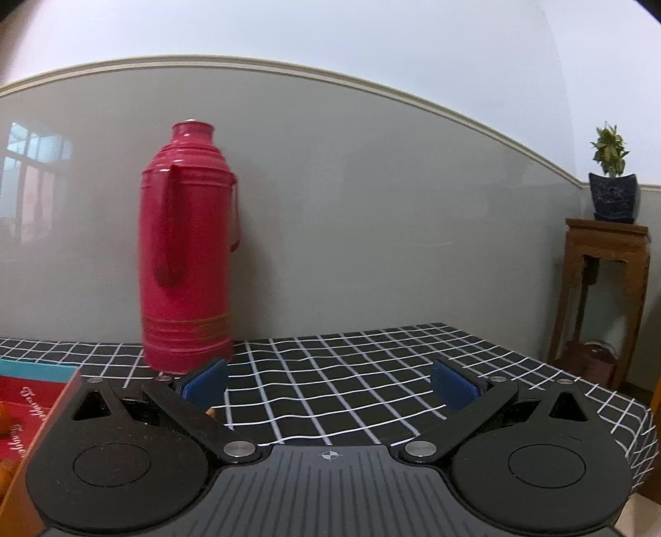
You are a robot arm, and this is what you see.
<question>dist point [355, 165] to point [478, 110]?
A) 93.7 centimetres B) 47.9 centimetres</question>
<answer>B) 47.9 centimetres</answer>
<question>how far between point [520, 59] and point [435, 320]
A) 200.3 centimetres B) 107.0 centimetres</question>
<answer>B) 107.0 centimetres</answer>
<question>depth of point [520, 59]
A) 132.3 centimetres B) 77.1 centimetres</question>
<answer>B) 77.1 centimetres</answer>
